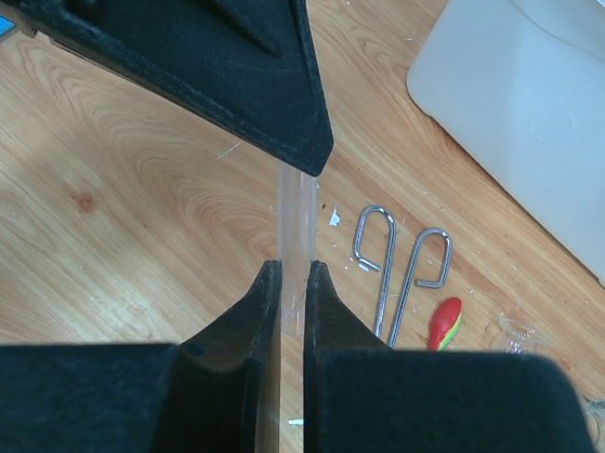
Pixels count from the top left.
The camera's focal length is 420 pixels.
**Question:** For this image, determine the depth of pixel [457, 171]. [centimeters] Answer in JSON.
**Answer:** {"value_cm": 34.9}

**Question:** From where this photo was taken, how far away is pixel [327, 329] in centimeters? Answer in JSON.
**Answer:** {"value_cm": 8.7}

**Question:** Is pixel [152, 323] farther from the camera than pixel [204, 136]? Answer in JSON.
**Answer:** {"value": false}

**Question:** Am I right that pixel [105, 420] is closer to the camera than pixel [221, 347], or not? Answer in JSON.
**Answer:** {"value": true}

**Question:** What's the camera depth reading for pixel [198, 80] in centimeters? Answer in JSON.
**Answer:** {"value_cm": 9.3}

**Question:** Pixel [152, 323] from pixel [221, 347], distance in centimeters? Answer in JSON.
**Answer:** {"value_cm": 21.7}

